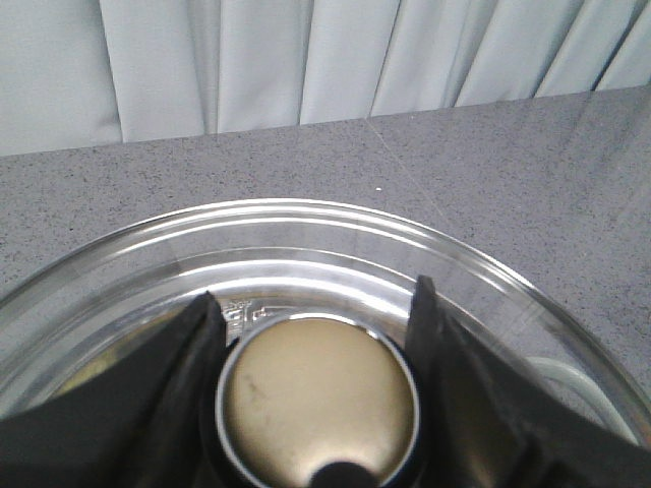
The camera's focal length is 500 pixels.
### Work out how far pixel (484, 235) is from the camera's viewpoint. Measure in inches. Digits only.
18.9

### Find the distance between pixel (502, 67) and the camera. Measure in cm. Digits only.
64.0

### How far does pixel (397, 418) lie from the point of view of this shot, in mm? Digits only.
98

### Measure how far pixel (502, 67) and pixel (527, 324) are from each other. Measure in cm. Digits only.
53.1

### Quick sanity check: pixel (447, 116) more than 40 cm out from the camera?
yes

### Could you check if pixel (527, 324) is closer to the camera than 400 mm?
yes

